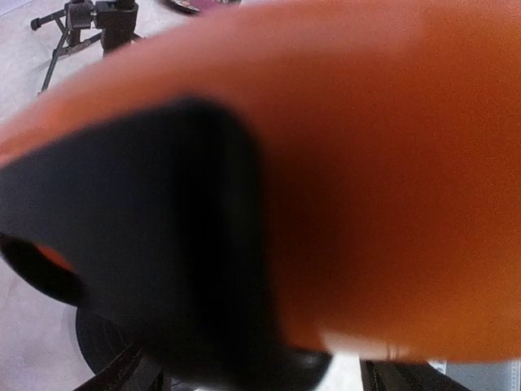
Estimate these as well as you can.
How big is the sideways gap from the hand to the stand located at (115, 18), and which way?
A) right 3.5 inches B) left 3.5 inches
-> B) left 3.5 inches
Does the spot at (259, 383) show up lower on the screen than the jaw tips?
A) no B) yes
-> B) yes
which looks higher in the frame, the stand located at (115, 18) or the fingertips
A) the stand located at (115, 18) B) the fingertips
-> A) the stand located at (115, 18)
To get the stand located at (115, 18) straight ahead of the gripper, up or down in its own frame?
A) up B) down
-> A) up
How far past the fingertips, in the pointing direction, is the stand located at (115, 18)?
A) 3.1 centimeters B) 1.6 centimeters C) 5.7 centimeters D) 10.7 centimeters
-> D) 10.7 centimeters
